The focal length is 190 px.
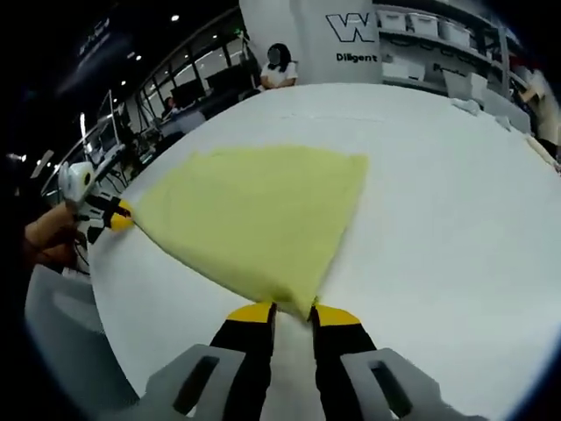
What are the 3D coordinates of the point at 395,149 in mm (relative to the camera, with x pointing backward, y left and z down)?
(-227, -154, -103)

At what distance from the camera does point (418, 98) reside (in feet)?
1.455

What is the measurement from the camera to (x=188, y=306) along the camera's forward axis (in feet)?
0.441

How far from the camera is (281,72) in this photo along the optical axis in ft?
5.026

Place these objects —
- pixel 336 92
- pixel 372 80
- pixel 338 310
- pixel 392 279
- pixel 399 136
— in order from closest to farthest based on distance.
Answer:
1. pixel 338 310
2. pixel 392 279
3. pixel 399 136
4. pixel 336 92
5. pixel 372 80

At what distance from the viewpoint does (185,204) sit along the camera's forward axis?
0.711 ft

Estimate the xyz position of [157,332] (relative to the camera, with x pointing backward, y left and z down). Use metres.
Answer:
(-0.118, 0.128, 0.108)

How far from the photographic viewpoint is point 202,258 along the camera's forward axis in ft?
0.526

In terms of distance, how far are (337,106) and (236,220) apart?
16.48 inches

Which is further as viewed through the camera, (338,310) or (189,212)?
(189,212)

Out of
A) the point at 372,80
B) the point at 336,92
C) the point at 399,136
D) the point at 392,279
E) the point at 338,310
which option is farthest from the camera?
the point at 372,80

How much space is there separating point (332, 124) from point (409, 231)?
0.269 m

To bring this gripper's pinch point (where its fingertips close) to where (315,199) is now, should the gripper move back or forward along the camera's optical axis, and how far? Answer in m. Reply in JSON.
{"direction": "forward", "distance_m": 0.051}

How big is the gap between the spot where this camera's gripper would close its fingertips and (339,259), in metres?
0.038

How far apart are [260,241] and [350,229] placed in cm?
7.8

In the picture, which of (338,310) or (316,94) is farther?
(316,94)

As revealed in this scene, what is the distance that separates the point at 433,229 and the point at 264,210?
0.165m

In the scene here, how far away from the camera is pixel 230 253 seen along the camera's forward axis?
15.4 centimetres

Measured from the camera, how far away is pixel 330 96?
20.32 inches

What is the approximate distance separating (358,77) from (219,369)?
2.696m

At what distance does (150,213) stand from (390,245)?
33.3 cm

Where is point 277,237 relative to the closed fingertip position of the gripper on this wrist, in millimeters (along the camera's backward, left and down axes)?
(-29, 23, -40)

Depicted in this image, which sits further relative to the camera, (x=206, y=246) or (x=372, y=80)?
(x=372, y=80)

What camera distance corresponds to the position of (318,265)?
5.22 inches

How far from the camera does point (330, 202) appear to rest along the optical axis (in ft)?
0.568

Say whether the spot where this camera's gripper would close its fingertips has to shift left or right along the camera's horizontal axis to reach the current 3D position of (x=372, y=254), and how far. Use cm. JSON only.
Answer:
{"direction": "right", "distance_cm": 5.4}

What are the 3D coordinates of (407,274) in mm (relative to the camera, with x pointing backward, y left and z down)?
(-116, -88, 41)
